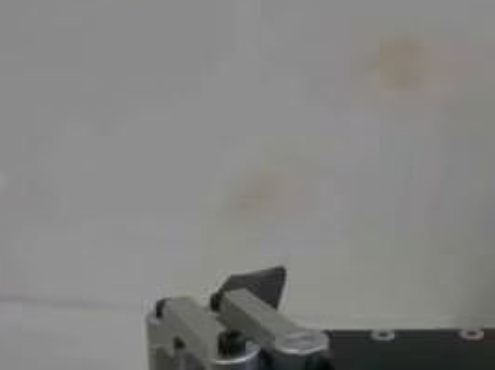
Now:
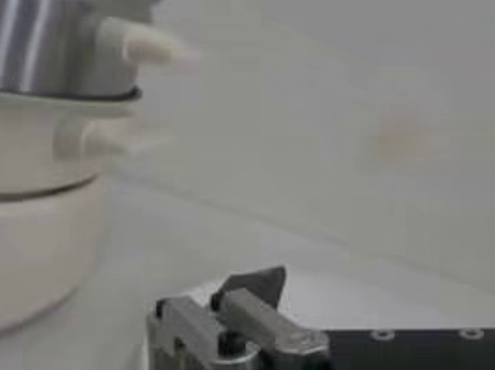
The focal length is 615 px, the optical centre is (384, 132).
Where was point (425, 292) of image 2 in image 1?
hidden
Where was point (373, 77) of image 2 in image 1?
[224, 141]
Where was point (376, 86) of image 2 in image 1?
[230, 150]
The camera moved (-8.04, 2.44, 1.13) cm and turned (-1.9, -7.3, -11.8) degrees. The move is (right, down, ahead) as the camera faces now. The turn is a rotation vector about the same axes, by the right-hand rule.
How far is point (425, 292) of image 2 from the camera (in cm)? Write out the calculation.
Match in image 1: hidden, so can't triangulate
Estimated depth ≈ 65.7 cm
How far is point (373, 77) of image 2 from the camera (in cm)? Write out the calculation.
Match in image 1: (224, 141)
Lens distortion: small
Corrected for the turn = (224, 141) rotated by (1.9, 7.3, 11.8) degrees = (308, 97)
Parallax in x = 308 - 373 = -65 px
Pixels from centre = 308 - 384 = -76 px
Depth = (focal length * move right - pixels from centre * move ahead) / parallax = (615 * (-8.04) - (-76) * 1.13) / (-65) = (-4944.6 - (-85.88)) / (-65) = -4858.72 / (-65) = 74.7 cm
